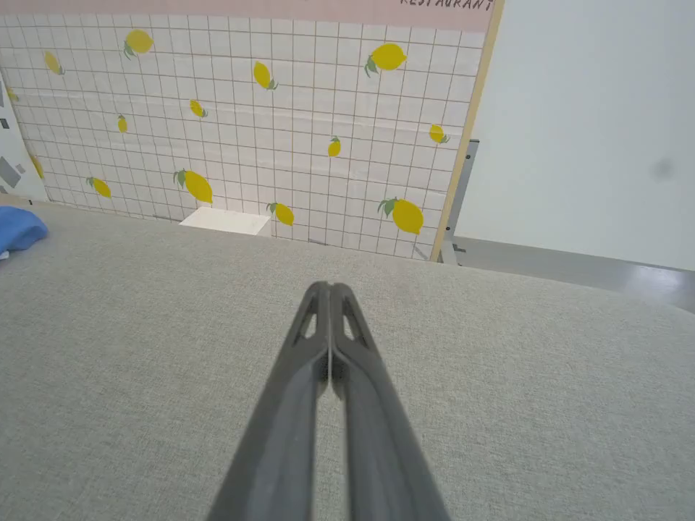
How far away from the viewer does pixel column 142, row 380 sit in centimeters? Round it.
Around 25 cm
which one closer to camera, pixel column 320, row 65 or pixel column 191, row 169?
Pixel column 320, row 65
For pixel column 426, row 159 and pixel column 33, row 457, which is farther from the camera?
Pixel column 426, row 159
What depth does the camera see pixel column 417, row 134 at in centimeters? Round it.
Around 82 cm
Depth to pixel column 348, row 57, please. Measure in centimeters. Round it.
Around 76 cm
